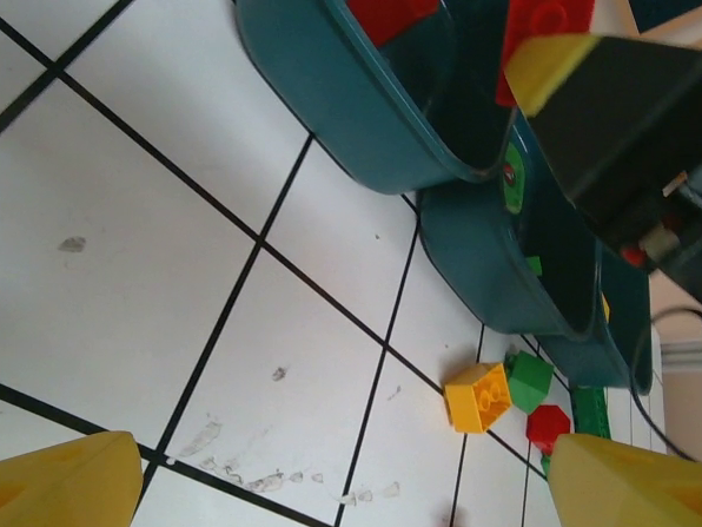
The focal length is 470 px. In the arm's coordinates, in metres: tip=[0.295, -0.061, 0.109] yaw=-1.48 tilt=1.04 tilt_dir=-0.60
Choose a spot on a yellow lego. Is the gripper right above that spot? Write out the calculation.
Yellow lego: pixel (478, 396)
Going straight down, the gripper lands at: (128, 437)
Gap right in the image ≈ 0.208 m
Gap up in the image ≈ 0.019 m
Image right, in the arm's axes = (cos(yaw), sin(yaw)) = (cos(-1.48), sin(-1.48)) = (0.091, -0.996)
Image up, in the arm's axes = (-sin(yaw), cos(yaw)) = (0.996, 0.091)
Move = gap right * image right + gap up * image up = 0.208 * (0.091, -0.996) + 0.019 * (0.996, 0.091) = (0.038, -0.205) m
New position = tip + move = (0.295, -0.061) + (0.038, -0.205) = (0.333, -0.266) m
Distance to move = sqrt(0.038^2 + (-0.205)^2) = 0.208 m
Lined up (within 0.02 m)? 0.208 >= 0.02, so no
